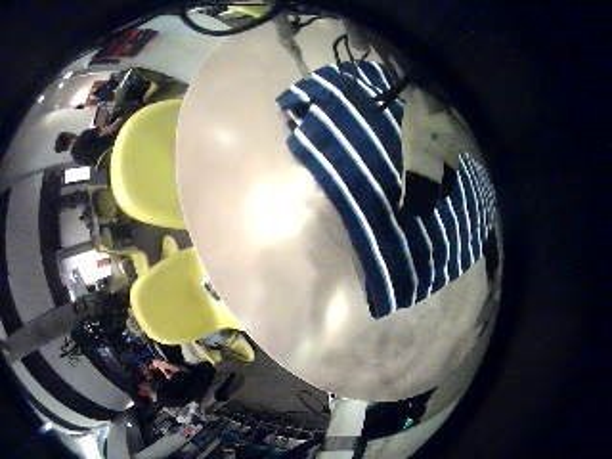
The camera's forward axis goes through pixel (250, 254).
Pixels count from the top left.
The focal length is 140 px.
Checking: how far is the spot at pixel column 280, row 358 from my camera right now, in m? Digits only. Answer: 0.21
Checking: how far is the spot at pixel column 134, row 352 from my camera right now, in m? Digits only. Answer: 1.01
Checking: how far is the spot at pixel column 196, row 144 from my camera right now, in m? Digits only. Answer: 0.18
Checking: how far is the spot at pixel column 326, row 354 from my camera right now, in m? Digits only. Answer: 0.16
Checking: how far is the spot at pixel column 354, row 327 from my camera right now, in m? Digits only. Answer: 0.14
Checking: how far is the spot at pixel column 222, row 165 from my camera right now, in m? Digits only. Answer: 0.17
